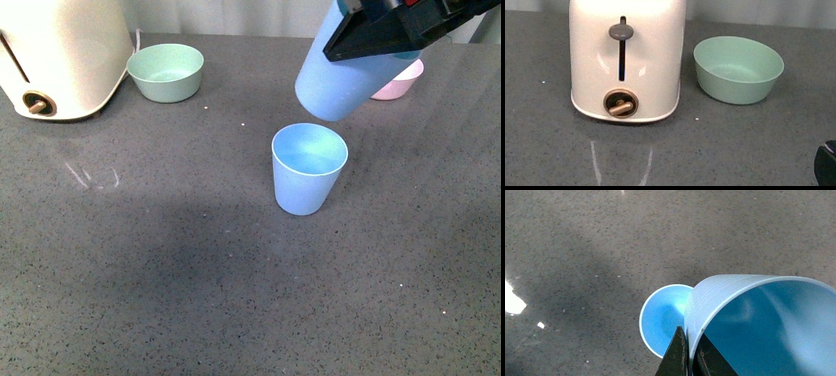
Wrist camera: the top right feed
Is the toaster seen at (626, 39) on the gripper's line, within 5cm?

No

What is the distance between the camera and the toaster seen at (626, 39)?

Around 38.1cm

